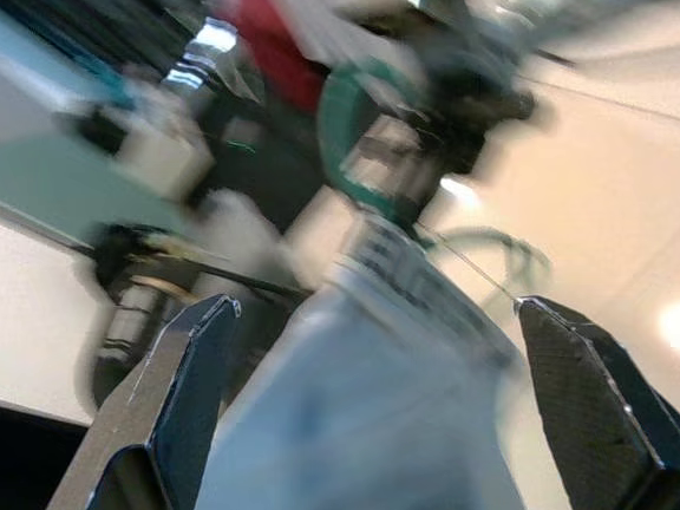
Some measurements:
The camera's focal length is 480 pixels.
* **the spot at (201, 376) camera range:** 0.084 meters
* **the spot at (218, 326) depth:** 0.099 meters
* **the spot at (229, 305) vs the spot at (556, 350) depth delta:** 0.028 meters
* **the spot at (619, 407) observed depth:** 0.074 meters
* **measured depth of the spot at (551, 308):** 0.105 meters
* **the spot at (577, 338) z-depth:** 0.088 meters
